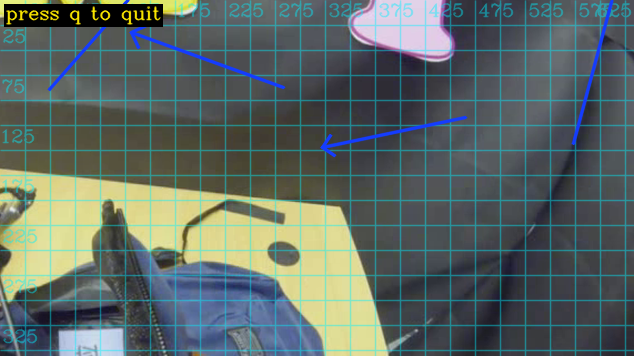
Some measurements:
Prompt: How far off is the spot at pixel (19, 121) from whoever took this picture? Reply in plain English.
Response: It's about 49 cm away.

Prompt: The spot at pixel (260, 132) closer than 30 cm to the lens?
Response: no

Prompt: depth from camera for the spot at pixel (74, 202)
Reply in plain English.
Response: It's about 54 cm away.

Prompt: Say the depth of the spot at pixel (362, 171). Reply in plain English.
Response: It's about 68 cm away.

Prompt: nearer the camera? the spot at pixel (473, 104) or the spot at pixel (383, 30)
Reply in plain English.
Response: It looks like the spot at pixel (383, 30) is nearer.

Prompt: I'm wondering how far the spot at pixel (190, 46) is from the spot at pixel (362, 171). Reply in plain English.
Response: Best guess: 38 cm.

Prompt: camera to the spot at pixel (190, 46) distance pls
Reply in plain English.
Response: Estimated at 49 cm.

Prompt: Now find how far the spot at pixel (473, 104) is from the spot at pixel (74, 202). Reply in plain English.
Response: They're about 74 cm apart.

